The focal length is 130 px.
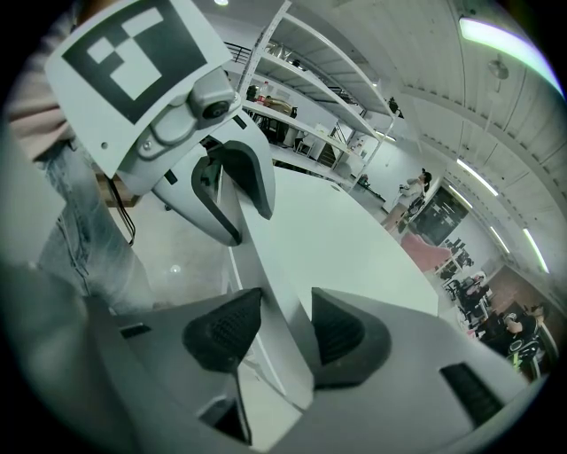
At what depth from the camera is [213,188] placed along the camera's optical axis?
1.577 m

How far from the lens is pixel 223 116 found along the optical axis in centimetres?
8.3

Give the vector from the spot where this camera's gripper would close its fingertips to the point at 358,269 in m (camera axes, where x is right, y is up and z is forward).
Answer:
(0.152, -0.041, 0.129)

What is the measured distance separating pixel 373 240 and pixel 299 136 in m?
4.857

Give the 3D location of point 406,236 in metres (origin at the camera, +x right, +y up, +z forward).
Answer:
(1.993, -0.241, 1.738)

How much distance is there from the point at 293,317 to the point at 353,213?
0.548m

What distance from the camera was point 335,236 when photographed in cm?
29.8

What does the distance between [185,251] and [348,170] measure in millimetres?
2487

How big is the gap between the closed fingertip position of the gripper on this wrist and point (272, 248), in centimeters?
3.1

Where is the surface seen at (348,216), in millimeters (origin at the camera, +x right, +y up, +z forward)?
(245, 19, 484)

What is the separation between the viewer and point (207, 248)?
994 mm

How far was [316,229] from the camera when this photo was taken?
11.45 inches

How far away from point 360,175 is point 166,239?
265.9cm

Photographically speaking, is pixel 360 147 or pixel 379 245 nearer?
pixel 379 245

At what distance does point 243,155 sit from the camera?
0.386 feet

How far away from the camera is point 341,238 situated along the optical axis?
29.8cm

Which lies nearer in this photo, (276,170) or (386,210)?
(276,170)

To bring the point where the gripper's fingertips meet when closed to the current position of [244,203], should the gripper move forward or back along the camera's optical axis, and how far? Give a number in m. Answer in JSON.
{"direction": "forward", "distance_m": 0.036}

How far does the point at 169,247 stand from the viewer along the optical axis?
0.833 metres

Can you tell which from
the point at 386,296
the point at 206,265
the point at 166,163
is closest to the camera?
the point at 166,163

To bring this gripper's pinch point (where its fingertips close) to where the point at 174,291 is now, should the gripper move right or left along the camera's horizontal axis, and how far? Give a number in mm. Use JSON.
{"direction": "left", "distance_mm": 714}

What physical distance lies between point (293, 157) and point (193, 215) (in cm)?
171.8

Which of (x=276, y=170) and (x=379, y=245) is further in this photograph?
(x=276, y=170)

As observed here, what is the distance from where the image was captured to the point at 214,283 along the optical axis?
0.825 meters

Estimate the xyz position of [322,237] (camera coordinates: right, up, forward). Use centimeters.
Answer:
(7.7, -3.3, 27.2)

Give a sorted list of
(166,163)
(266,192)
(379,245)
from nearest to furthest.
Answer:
(166,163), (266,192), (379,245)

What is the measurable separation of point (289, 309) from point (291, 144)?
17.273 feet
